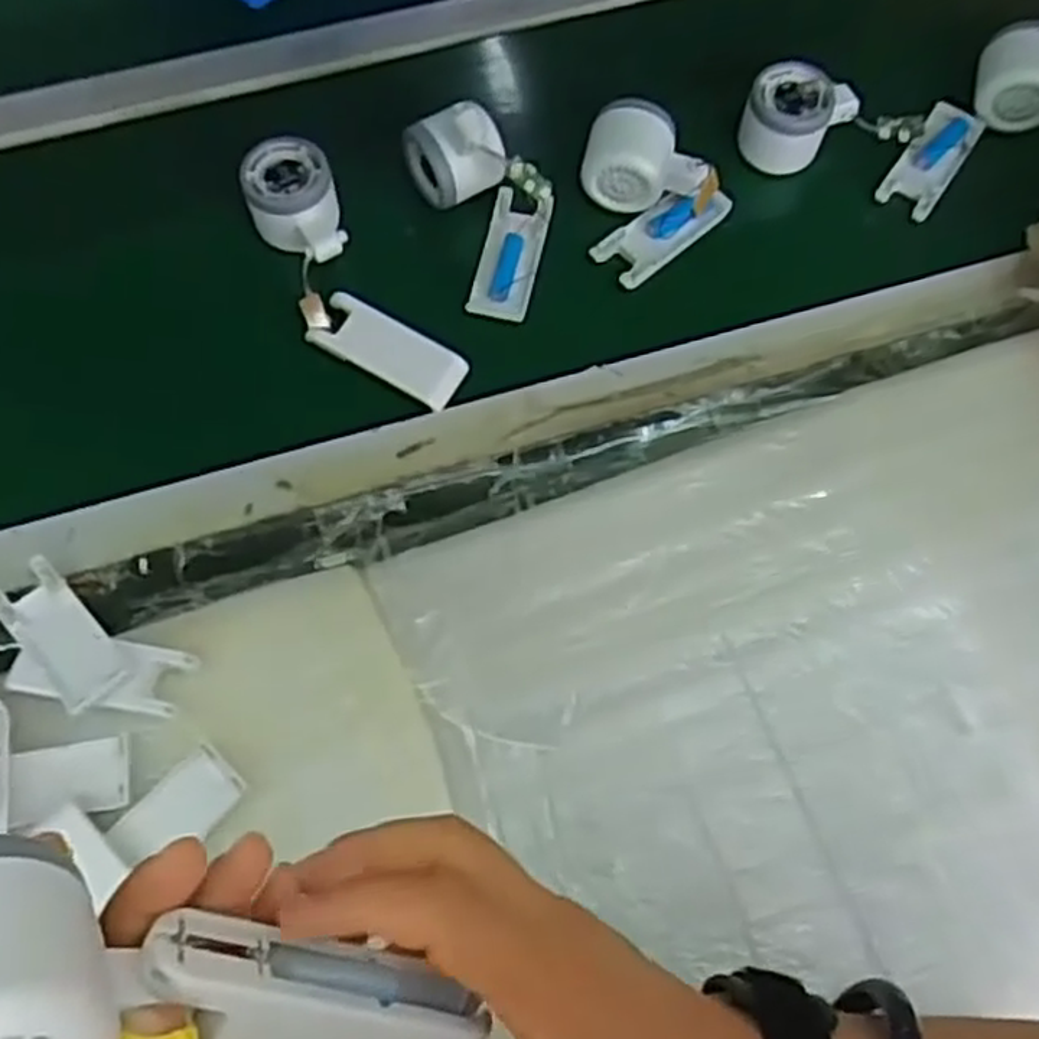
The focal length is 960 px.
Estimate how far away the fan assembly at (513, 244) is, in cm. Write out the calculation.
Edge pixels: (436, 112), (522, 322)
Real span ≈ 15.2 cm
Apparent span = √((522 − 436)² + (322 − 112)²) = 227 px
Depth = focal length × real span / apparent span = 960 × 15.2 / 227 = 64.3 cm
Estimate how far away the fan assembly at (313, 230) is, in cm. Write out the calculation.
Edge pixels: (256, 145), (437, 411)
Real span ≈ 21.3 cm
Apparent span = √((437 − 256)² + (411 − 145)²) = 322 px
Depth = focal length × real span / apparent span = 960 × 21.3 / 322 = 63.5 cm
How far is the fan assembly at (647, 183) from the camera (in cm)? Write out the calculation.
Edge pixels: (597, 114), (699, 240)
Real span ≈ 11.1 cm
Apparent span = √((699 − 597)² + (240 − 114)²) = 162 px
Depth = focal length × real span / apparent span = 960 × 11.1 / 162 = 65.8 cm
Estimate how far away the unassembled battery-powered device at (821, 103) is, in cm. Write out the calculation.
Edge pixels: (745, 102), (959, 170)
Real span ≈ 16.2 cm
Apparent span = √((959 − 745)² + (170 − 102)²) = 225 px
Depth = focal length × real span / apparent span = 960 × 16.2 / 225 = 69.1 cm
